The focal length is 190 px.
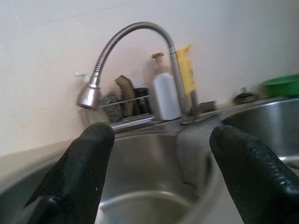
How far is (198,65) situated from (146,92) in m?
0.179

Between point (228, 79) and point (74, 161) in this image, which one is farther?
point (228, 79)

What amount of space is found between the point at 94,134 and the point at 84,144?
1.1 cm

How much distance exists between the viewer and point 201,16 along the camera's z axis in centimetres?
56.7

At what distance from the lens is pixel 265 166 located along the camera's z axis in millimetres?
62

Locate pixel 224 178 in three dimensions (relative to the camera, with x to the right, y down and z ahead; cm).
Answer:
(3.5, 3.2, 8.9)

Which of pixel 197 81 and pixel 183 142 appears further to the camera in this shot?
pixel 197 81

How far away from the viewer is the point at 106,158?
3.63 inches

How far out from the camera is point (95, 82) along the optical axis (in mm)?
348

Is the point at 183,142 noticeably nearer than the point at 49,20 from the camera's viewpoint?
Yes

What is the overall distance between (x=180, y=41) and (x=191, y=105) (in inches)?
9.20

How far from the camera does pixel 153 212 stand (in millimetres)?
456

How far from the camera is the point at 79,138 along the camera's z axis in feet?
0.266

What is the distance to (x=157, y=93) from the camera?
0.538 meters

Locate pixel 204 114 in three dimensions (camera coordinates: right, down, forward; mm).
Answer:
(151, 8, 531)

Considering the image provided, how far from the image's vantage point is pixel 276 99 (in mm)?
520

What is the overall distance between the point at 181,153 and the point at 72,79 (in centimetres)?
39.6
